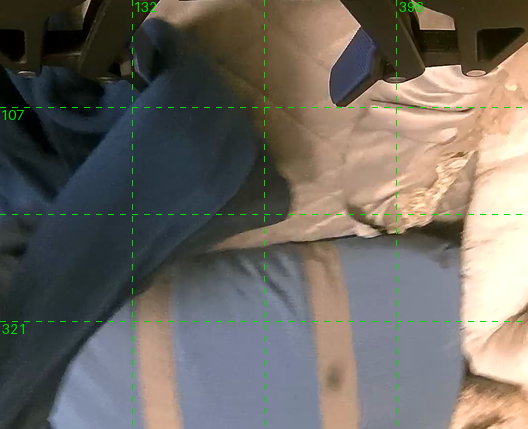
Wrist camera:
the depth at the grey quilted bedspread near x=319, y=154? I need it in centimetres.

31.5 centimetres.

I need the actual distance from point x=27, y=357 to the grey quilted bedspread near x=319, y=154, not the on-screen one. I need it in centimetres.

27.2 centimetres.

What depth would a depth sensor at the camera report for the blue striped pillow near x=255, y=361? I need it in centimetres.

38.4 centimetres.

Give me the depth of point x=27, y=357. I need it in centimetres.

9.8 centimetres.

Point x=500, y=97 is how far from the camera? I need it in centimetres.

24.8 centimetres.

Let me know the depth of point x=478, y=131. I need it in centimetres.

29.1 centimetres.

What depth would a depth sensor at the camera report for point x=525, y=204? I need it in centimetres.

28.2 centimetres.

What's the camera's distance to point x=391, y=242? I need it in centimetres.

42.8 centimetres.

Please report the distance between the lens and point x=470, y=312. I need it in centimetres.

36.8 centimetres.

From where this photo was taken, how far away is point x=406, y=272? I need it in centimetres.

40.4 centimetres.

